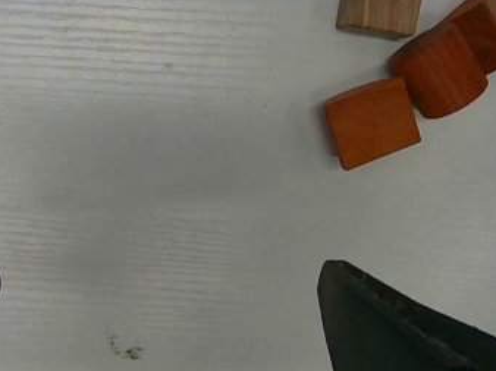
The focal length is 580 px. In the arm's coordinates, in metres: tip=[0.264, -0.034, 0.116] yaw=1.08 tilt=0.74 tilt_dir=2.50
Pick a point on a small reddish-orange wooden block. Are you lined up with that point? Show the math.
Small reddish-orange wooden block: at (372, 122)
Where the gripper would land if lowered straight down: (134, 207)
Error right in the image ≈ 0.098 m
Error up in the image ≈ 0.038 m
Image right, in the arm's axes = (cos(yaw), sin(yaw)) = (cos(1.08), sin(1.08)) = (0.471, 0.882)
Image up, in the arm's axes = (-sin(yaw), cos(yaw)) = (-0.882, 0.471)
Move = error right × image right + error up × image up = 0.098 × (0.471, 0.882) + 0.038 × (-0.882, 0.471) = (0.013, 0.104) m
New position = tip + move = (0.264, -0.034) + (0.013, 0.104) = (0.277, 0.070) m
Length of the move = √(0.013² + 0.104²) = 0.105 m
Lined up (within 0.02 m)? 0.105 ≥ 0.02, so no
